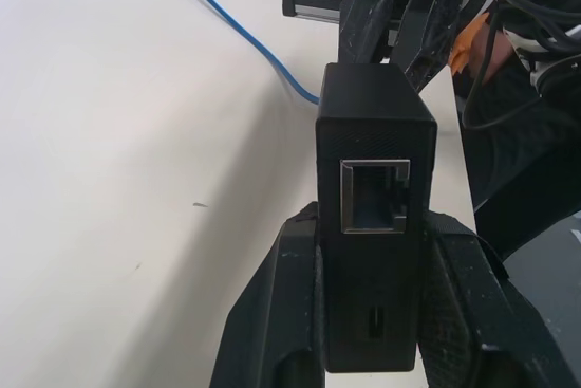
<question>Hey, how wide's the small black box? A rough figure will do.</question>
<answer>about 2 cm</answer>
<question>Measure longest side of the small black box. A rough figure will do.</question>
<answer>about 7 cm</answer>
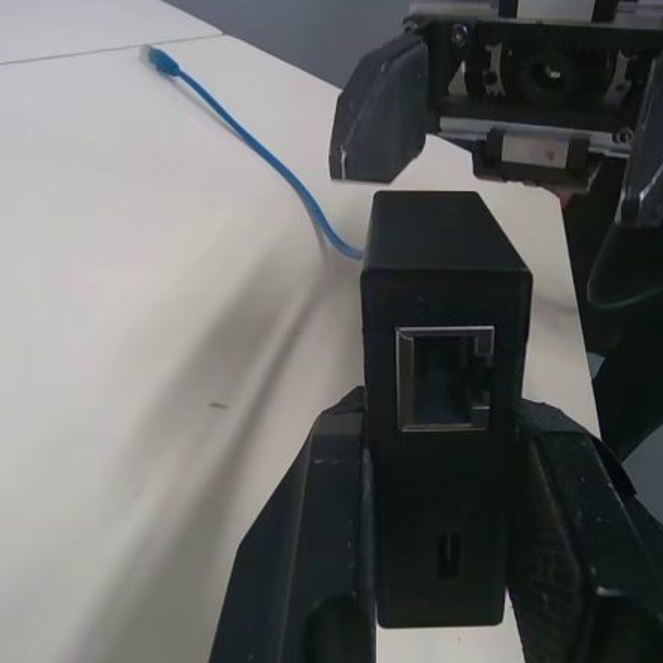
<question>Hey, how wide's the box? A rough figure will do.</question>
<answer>about 2 cm</answer>
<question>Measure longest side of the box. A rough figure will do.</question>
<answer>about 7 cm</answer>
